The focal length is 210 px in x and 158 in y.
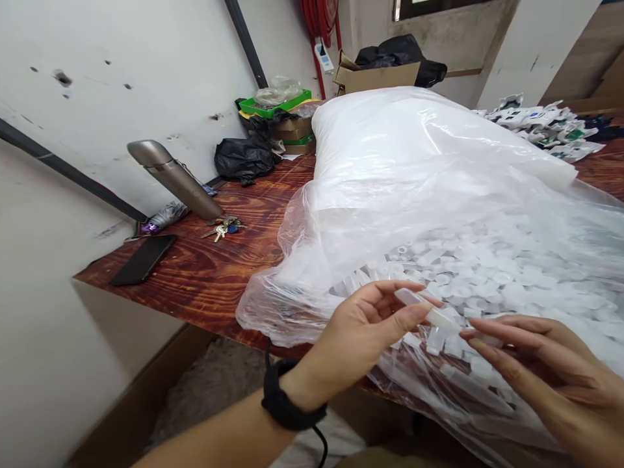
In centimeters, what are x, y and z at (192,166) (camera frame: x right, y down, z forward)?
(-37.7, -28.5, 68.8)

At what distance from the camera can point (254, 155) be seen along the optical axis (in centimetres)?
71.6

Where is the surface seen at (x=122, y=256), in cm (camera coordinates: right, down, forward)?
(-45.4, 7.3, 54.1)

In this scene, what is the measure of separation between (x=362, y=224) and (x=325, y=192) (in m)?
0.104

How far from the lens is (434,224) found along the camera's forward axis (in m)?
0.291

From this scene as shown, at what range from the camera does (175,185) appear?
1.614 feet

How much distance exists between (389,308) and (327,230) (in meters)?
0.173

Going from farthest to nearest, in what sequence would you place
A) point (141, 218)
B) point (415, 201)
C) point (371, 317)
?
point (141, 218) > point (415, 201) > point (371, 317)

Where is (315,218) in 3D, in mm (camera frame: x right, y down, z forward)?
(7, -33, 329)

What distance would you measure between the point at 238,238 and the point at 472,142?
20.99 inches

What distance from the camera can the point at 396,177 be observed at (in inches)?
13.24

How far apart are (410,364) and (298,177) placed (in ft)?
2.205

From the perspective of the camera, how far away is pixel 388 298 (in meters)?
0.209

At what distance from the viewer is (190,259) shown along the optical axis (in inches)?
19.14

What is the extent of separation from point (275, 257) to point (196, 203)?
298 mm

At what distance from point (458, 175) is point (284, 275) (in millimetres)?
333

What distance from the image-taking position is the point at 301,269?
287 millimetres

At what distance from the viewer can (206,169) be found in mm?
725

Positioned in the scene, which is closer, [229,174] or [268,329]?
[268,329]

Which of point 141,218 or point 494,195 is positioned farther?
point 141,218

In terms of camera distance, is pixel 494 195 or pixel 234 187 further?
pixel 234 187

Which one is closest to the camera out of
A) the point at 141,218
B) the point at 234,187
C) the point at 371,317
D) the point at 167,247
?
the point at 371,317

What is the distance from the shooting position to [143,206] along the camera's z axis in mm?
602
